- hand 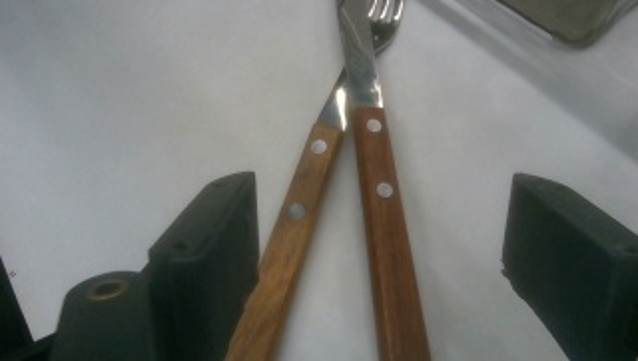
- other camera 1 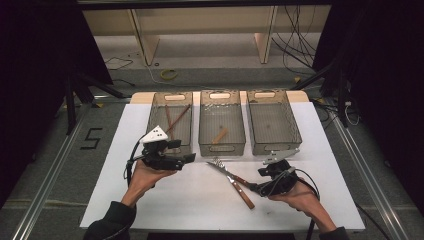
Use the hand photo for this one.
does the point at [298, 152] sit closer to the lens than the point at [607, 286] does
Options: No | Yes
No
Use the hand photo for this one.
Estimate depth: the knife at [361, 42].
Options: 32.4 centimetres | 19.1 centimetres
19.1 centimetres
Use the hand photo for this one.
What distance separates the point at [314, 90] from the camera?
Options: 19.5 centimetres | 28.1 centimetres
19.5 centimetres
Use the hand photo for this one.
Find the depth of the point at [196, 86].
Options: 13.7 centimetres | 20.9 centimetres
20.9 centimetres
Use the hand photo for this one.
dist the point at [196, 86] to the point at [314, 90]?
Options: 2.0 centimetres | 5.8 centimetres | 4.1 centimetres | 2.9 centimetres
5.8 centimetres
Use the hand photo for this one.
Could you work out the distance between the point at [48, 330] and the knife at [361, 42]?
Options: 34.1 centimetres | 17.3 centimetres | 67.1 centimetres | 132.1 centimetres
17.3 centimetres
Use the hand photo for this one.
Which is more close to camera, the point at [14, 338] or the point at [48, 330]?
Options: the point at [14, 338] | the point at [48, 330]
the point at [48, 330]
